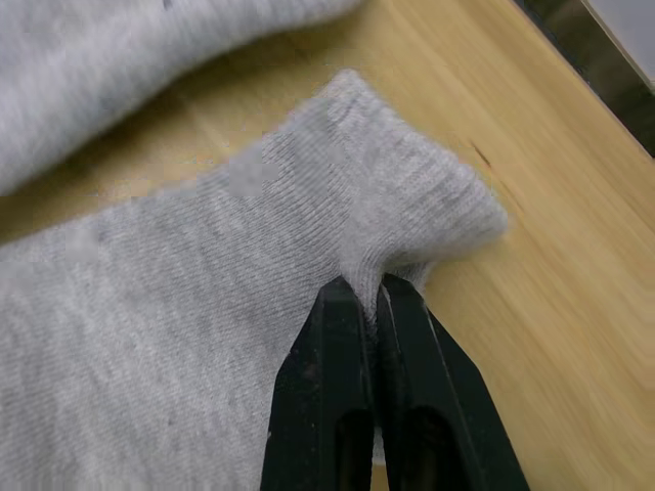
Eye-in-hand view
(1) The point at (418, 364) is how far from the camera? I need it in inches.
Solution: 2.6 inches
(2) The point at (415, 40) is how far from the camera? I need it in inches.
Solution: 5.2 inches
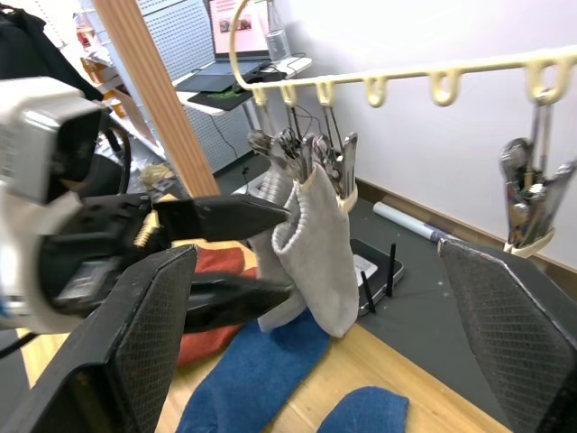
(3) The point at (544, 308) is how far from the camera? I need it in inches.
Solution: 2.5 inches
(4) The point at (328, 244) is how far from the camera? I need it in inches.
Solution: 11.9 inches
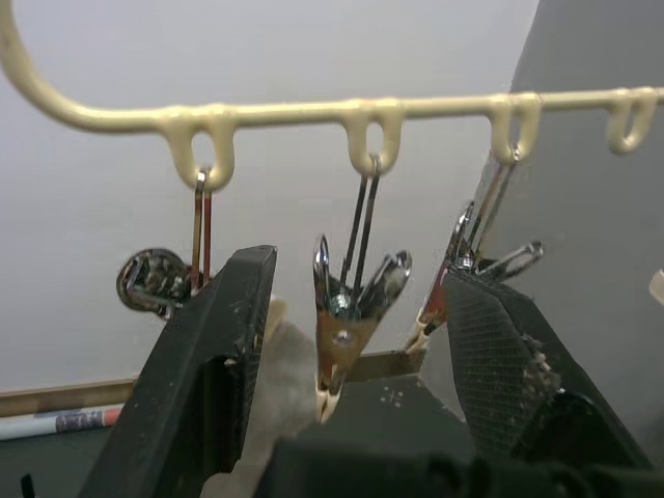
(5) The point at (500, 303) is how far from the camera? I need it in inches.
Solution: 3.1 inches
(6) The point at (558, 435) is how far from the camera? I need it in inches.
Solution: 2.5 inches
